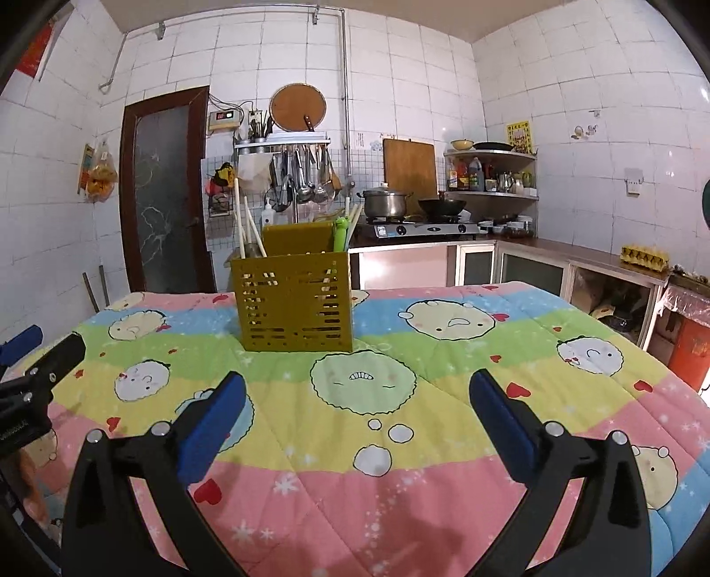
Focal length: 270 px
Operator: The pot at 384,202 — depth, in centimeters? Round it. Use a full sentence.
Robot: The estimated depth of the pot at 384,202 from the camera is 143 centimeters.
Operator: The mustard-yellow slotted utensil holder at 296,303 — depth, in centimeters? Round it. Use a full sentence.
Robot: The estimated depth of the mustard-yellow slotted utensil holder at 296,303 from the camera is 33 centimeters.
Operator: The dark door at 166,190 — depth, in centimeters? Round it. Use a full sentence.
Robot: The estimated depth of the dark door at 166,190 from the camera is 134 centimeters.
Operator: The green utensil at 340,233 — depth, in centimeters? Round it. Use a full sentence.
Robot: The estimated depth of the green utensil at 340,233 from the camera is 36 centimeters.
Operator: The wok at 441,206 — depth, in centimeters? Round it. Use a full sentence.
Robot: The estimated depth of the wok at 441,206 from the camera is 153 centimeters.
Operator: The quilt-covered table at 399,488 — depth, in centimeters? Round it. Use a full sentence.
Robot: The estimated depth of the quilt-covered table at 399,488 from the camera is 15 centimeters.
